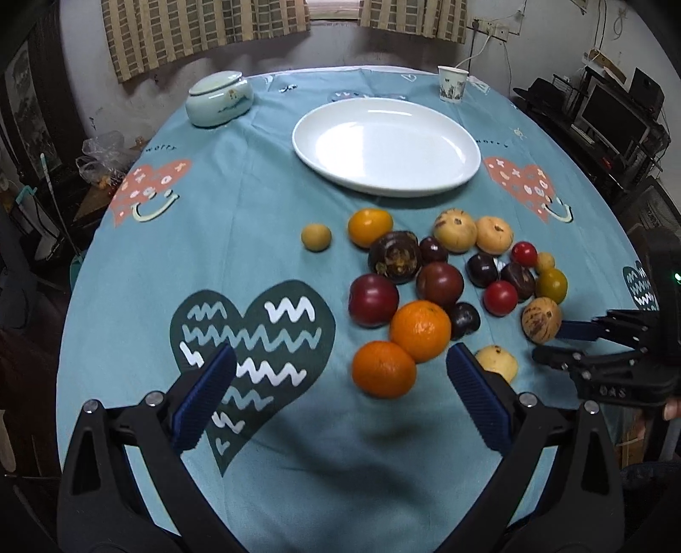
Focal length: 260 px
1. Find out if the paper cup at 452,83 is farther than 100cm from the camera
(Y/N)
N
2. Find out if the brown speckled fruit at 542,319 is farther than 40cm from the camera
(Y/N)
N
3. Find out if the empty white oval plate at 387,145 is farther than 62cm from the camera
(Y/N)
N
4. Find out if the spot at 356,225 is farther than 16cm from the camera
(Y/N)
Y
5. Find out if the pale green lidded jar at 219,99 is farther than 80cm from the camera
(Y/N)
N
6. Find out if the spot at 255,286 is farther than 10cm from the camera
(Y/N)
Y
